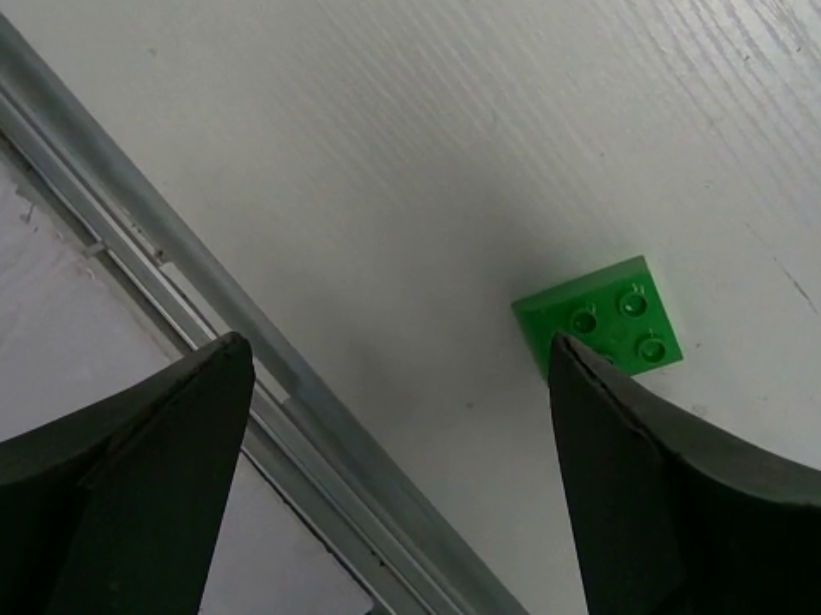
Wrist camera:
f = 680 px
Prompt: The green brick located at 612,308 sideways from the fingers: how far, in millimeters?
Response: Right: 64 millimeters

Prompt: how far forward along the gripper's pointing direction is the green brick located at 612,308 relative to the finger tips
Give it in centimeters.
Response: 4.4 centimeters

